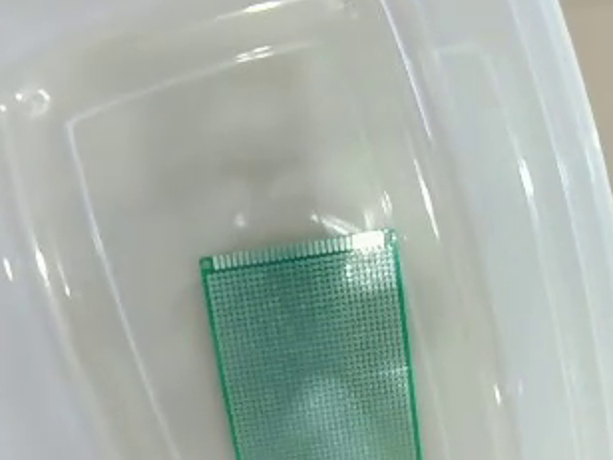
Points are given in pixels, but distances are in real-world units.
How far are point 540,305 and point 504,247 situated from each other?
3.1 centimetres

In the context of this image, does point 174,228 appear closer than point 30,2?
No

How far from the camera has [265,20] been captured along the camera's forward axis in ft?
0.935

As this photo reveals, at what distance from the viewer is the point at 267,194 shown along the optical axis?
0.957 ft

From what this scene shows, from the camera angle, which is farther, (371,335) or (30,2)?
(371,335)

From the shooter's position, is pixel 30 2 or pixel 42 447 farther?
pixel 42 447

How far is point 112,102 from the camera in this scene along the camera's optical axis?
0.932 ft

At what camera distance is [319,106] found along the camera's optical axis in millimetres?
290

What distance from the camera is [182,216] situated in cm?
29.0

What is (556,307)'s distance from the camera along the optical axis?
0.239 metres

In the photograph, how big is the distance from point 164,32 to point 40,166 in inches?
2.90

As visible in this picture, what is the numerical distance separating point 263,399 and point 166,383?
42mm

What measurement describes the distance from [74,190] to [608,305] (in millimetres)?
206

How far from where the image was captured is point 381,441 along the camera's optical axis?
0.305 m

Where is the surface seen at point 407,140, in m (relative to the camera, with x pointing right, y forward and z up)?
(0.041, 0.293, 0.037)

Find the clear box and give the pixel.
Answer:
(574,140)

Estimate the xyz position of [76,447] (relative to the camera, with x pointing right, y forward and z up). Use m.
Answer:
(-0.100, 0.292, -0.092)

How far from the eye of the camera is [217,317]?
29.5cm
